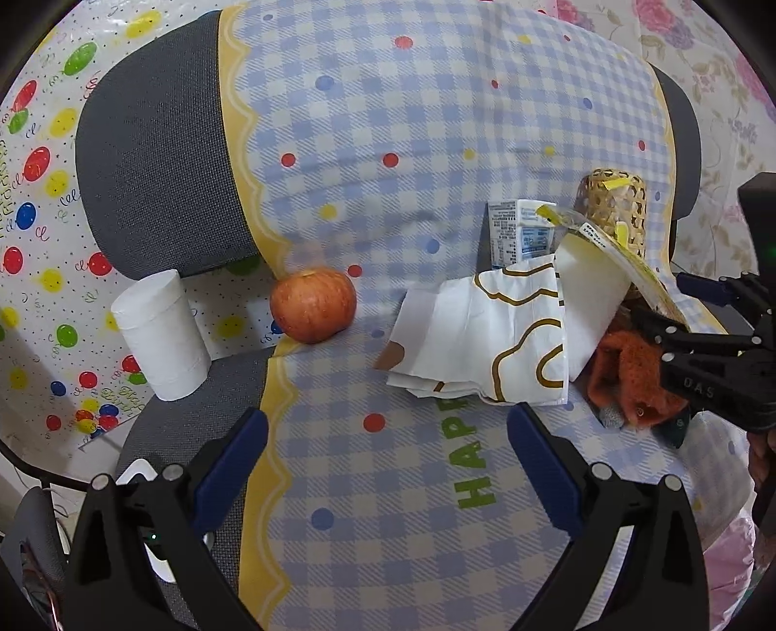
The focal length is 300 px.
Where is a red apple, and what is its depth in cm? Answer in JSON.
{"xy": [314, 303], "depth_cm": 25.2}
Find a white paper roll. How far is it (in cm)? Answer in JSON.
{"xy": [152, 314], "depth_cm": 18.8}
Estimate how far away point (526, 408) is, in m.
0.098
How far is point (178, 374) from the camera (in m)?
0.222
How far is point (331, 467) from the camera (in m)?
0.184
